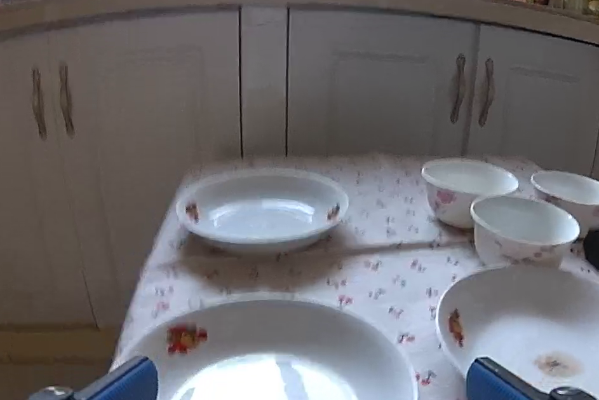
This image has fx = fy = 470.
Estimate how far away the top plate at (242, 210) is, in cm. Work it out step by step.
Physical size ~ 17.8 cm
Edge pixels: (176, 210), (346, 210)
Size in pixels = 346 - 176 = 170 px
Distance from the camera = focal length * physical size / size in pixels = 470 * 17.8 / 170 = 49.2 cm
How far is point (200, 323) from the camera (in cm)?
32.4
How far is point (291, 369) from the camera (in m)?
0.313
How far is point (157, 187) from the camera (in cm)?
91.1
